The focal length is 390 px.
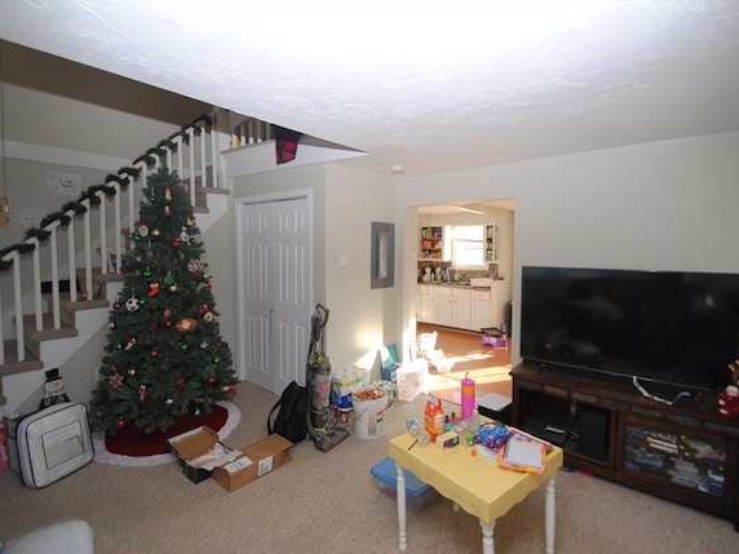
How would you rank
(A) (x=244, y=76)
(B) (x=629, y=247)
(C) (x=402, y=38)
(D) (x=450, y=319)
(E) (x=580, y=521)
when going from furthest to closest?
1. (D) (x=450, y=319)
2. (B) (x=629, y=247)
3. (E) (x=580, y=521)
4. (A) (x=244, y=76)
5. (C) (x=402, y=38)

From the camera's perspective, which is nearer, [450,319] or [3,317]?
[3,317]

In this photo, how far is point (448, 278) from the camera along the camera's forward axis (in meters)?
7.28

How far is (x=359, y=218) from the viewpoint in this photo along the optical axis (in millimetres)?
3777

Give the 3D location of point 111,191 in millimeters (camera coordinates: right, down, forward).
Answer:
(-2195, -729, 3438)

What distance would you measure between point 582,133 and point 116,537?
361 centimetres

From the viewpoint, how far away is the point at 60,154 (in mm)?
3857

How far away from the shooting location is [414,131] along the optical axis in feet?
8.14

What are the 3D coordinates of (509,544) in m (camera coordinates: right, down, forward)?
(0.73, 1.39, 2.00)

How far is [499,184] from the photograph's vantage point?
3435 mm

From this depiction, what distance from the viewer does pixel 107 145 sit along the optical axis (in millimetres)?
4197

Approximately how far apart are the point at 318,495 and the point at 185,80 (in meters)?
2.38

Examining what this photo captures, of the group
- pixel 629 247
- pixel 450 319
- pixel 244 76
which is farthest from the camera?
pixel 450 319

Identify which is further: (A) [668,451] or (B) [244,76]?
(A) [668,451]

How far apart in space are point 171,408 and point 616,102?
362 cm

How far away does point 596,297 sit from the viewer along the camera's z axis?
2.67 metres

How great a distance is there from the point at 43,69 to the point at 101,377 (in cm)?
298

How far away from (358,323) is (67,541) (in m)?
2.58

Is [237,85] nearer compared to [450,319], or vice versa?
[237,85]

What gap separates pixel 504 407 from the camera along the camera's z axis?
3.10m

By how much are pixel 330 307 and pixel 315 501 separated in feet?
5.27

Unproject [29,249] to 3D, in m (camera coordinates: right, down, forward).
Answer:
(-2.54, -0.20, 3.04)

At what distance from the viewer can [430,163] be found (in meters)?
3.41
